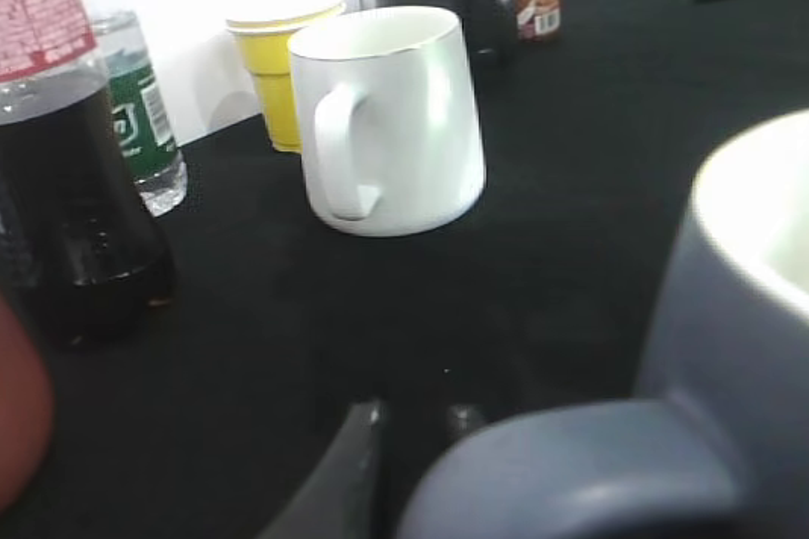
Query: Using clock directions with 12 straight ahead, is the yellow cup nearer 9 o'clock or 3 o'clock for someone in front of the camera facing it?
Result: 3 o'clock
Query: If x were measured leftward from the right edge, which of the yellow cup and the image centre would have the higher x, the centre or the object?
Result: the object
